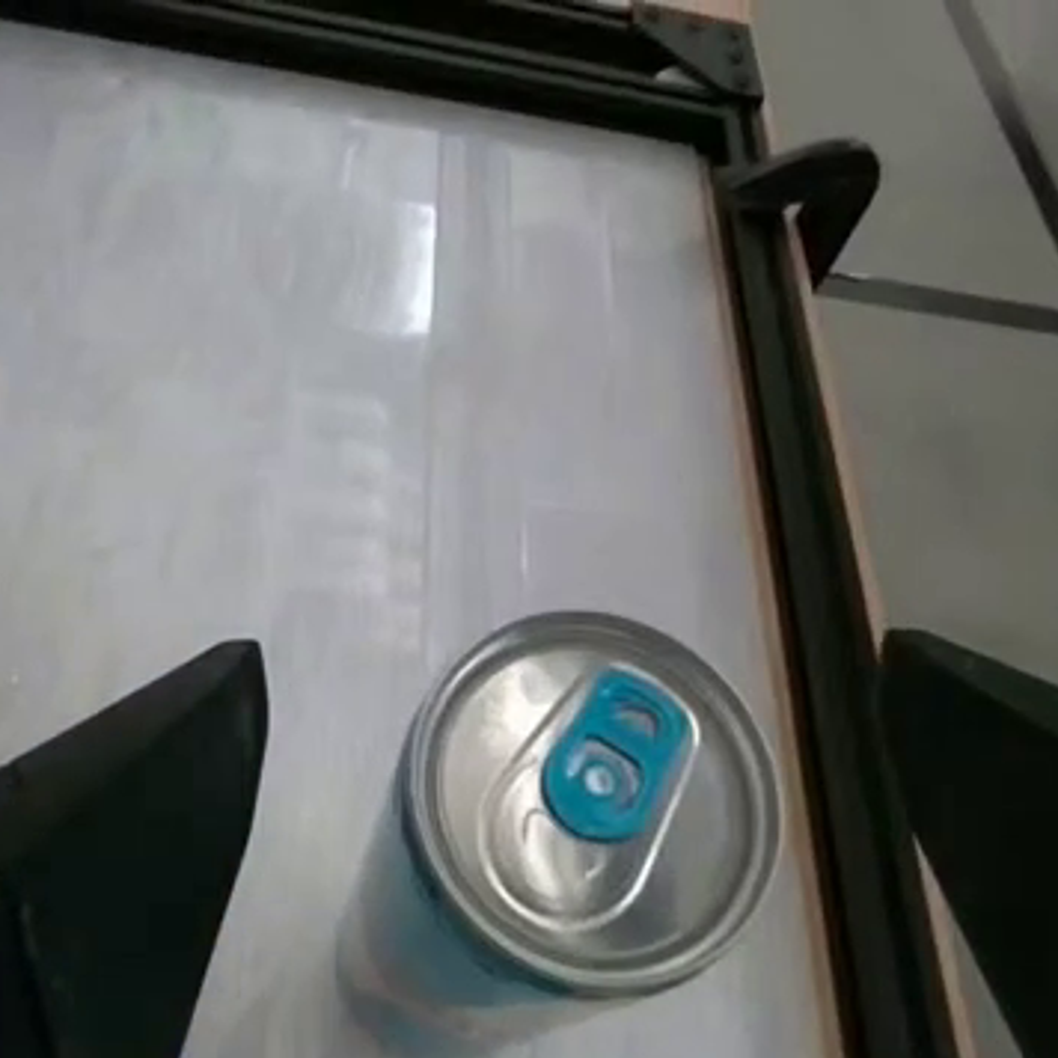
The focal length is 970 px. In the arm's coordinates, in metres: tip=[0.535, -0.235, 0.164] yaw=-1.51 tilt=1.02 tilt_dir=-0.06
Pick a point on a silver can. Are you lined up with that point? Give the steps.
Silver can: at (581, 833)
Going straight down, the gripper lands at: (510, 795)
Offset right in the image: about 0.010 m
Offset up in the image: about -0.005 m
Image right, in the arm's axes = (cos(yaw), sin(yaw)) = (cos(-1.51), sin(-1.51)) = (0.061, -0.998)
Image up, in the arm's axes = (-sin(yaw), cos(yaw)) = (0.998, 0.061)
Move = offset right * image right + offset up * image up = 0.010 * (0.061, -0.998) + (-0.005) * (0.998, 0.061) = (-0.004, -0.010) m
Goal = tip + move = (0.535, -0.235) + (-0.004, -0.010) = (0.531, -0.245) m
Length of the move = sqrt((-0.004)^2 + (-0.010)^2) = 0.011 m
Lined up (within 0.02 m)? 0.011 < 0.02, so yes
